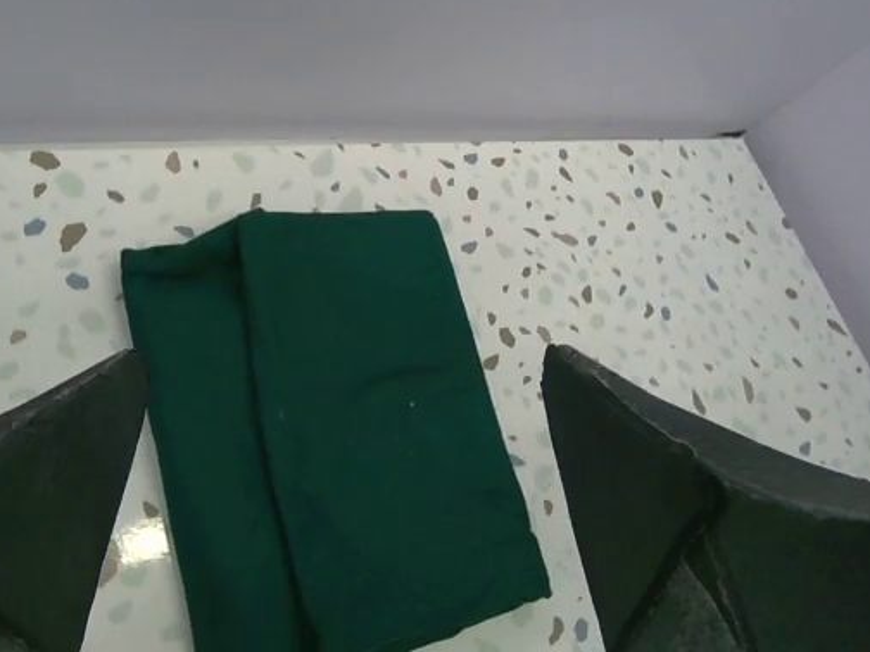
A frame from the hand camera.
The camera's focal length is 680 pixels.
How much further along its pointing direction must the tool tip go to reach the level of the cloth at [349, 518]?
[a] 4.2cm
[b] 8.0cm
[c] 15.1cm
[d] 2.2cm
b
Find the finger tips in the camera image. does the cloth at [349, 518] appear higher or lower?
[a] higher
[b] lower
b
